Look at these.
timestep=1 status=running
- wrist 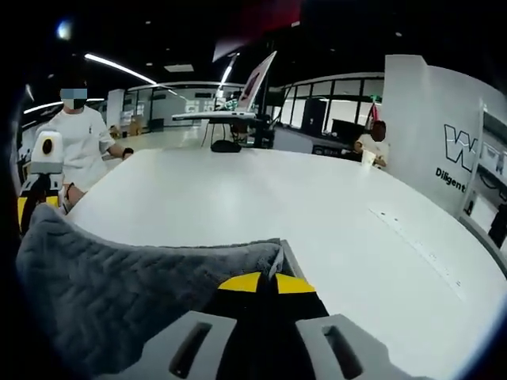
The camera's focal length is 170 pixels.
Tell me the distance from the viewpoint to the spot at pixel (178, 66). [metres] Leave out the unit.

3.55

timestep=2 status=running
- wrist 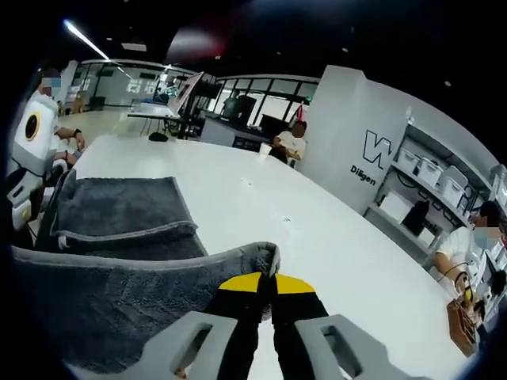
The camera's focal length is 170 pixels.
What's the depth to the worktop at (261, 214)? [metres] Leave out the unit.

0.44

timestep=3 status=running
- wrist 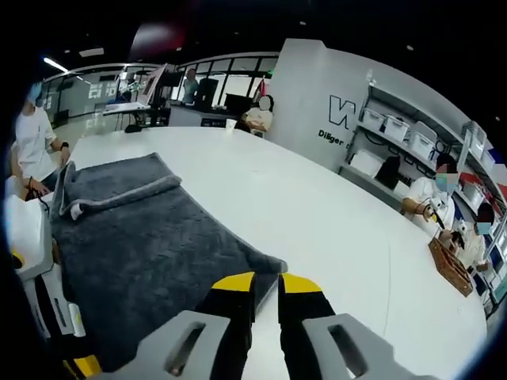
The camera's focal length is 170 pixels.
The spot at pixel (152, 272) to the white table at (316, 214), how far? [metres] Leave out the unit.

0.39

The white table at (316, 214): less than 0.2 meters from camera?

no

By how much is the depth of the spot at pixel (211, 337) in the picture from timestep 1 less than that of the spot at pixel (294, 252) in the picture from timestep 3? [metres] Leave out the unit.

0.24

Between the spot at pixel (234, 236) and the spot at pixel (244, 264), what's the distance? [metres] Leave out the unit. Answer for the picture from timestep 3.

0.06

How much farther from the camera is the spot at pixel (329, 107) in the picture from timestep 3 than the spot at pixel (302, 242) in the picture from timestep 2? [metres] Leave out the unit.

1.89

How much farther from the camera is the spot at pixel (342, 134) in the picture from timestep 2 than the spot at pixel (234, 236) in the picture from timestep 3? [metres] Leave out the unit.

2.11

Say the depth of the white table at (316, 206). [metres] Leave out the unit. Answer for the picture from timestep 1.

0.28

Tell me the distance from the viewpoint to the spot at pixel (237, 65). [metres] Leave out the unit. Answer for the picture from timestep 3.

3.56

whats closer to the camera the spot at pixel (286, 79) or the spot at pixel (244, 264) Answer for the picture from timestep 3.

spot at pixel (244, 264)

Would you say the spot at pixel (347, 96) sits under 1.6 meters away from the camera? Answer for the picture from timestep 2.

no

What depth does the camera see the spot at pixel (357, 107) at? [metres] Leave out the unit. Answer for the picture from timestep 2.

2.12

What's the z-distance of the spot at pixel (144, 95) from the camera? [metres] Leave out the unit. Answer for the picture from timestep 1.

4.28

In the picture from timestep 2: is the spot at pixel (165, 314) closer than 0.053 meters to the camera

no

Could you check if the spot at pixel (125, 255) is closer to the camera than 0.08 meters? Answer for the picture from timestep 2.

no

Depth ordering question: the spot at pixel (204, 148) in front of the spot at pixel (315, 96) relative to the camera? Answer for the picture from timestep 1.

yes

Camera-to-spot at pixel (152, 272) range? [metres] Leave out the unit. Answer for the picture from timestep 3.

0.16

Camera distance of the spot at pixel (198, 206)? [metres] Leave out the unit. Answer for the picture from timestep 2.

0.36

